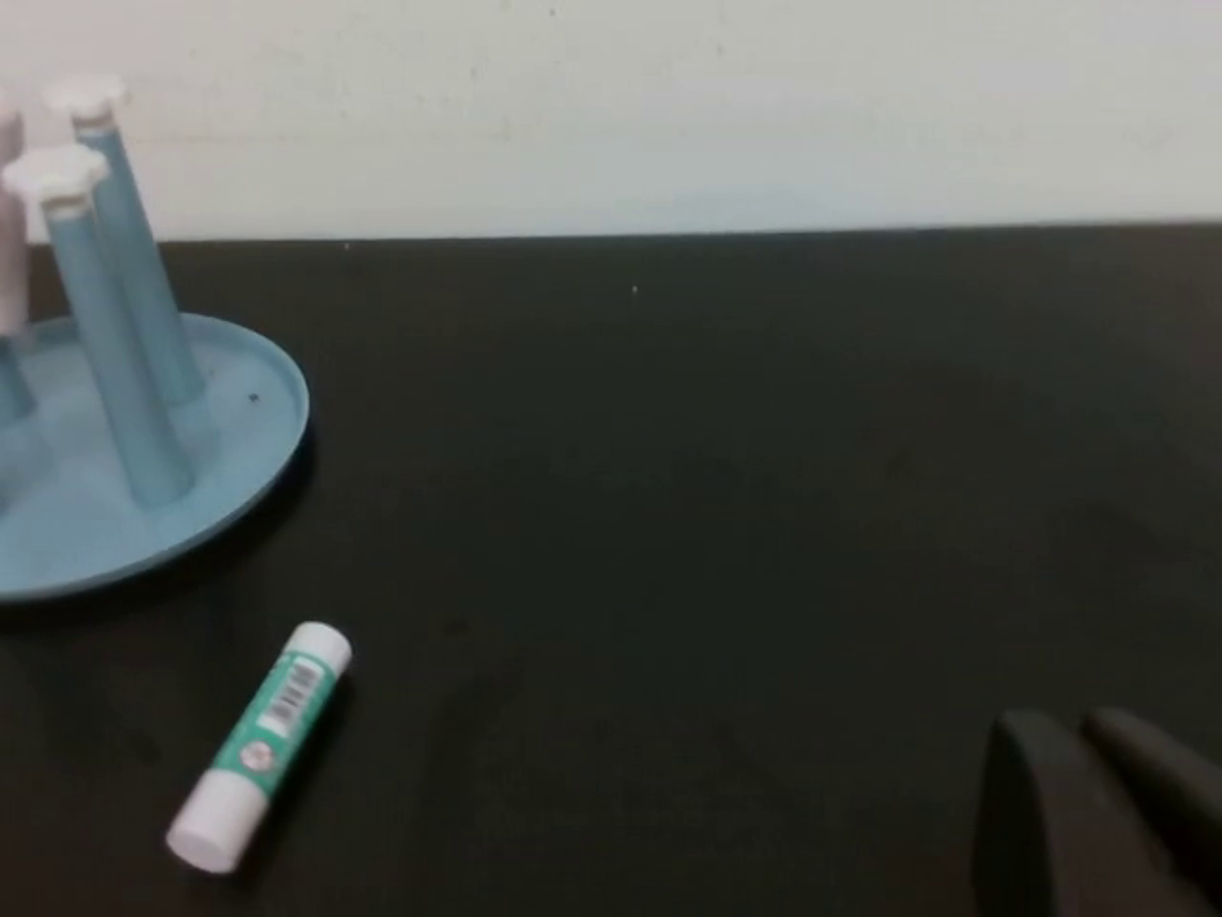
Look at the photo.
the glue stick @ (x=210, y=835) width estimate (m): 0.018
